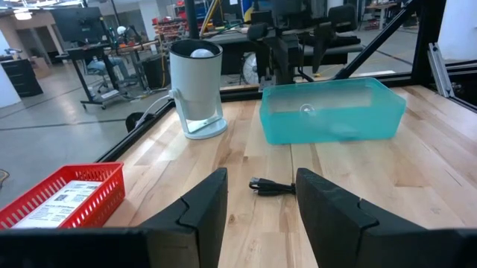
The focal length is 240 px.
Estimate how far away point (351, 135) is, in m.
0.562
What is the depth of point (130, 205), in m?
0.461
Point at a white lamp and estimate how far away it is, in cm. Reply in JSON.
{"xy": [196, 62], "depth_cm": 55.8}
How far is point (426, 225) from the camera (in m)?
0.337
